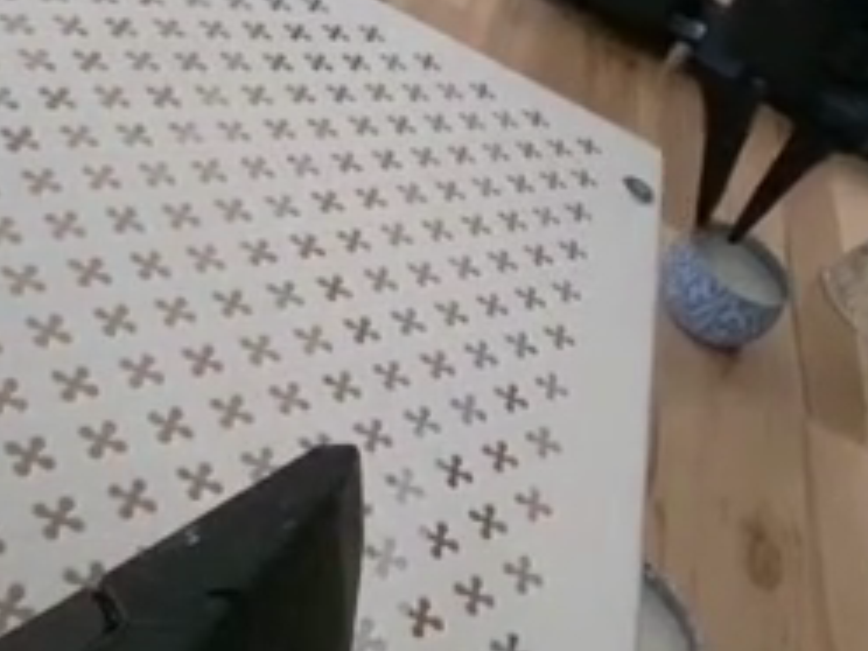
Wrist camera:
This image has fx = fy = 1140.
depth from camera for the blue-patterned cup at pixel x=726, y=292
About 20.9 inches
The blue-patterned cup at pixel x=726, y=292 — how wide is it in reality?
About 2.4 inches
